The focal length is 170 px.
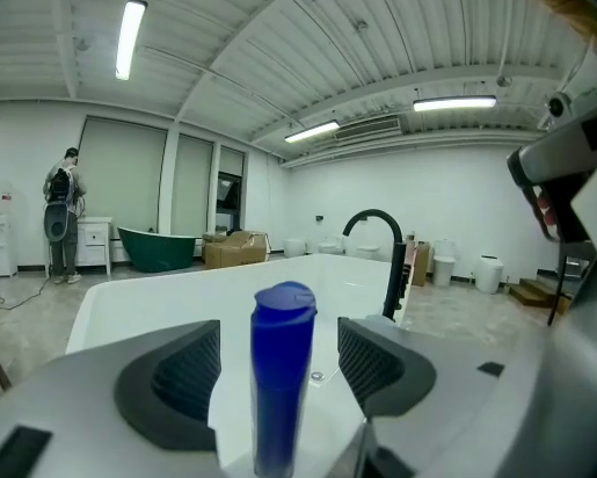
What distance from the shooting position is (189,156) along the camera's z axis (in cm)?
289.8

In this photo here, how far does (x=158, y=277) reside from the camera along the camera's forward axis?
0.506 metres

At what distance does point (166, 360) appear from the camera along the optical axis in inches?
2.36

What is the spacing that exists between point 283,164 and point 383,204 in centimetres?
273.8

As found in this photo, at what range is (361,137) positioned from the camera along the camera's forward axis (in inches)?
122.06

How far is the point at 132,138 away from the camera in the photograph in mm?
2000

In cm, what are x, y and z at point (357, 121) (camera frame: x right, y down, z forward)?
(108.4, -206.3, 271.0)

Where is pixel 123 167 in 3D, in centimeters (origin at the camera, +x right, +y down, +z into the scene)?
(-290.8, -121.9, 198.1)

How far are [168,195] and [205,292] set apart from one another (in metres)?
2.996

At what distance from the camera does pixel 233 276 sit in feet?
2.462

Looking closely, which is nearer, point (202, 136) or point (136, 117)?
point (136, 117)

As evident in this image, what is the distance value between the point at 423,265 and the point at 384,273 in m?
1.859

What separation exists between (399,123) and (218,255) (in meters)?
3.575

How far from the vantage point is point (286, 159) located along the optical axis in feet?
15.057

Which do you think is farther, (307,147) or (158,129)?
(307,147)

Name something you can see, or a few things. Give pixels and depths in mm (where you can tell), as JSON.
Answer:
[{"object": "bottle", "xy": [283, 337]}, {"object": "bathtub", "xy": [136, 304], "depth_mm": 389}]

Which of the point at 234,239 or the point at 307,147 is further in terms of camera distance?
the point at 307,147

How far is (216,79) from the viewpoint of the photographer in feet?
5.899
